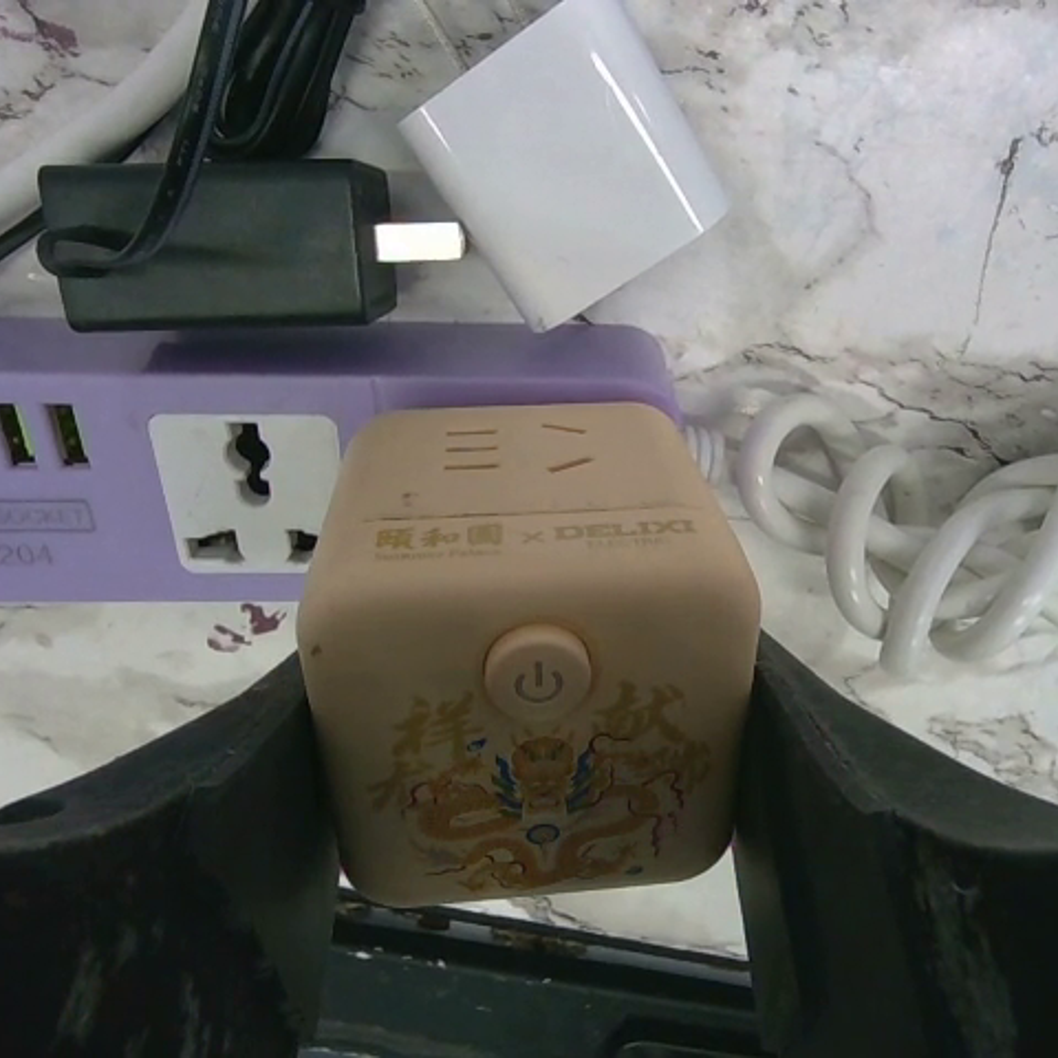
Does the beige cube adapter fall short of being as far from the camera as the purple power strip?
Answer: Yes
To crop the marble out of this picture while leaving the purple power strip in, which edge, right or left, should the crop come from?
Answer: Right
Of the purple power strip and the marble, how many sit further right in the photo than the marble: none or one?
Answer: None
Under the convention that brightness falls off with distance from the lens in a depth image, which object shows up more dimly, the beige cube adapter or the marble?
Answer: The marble
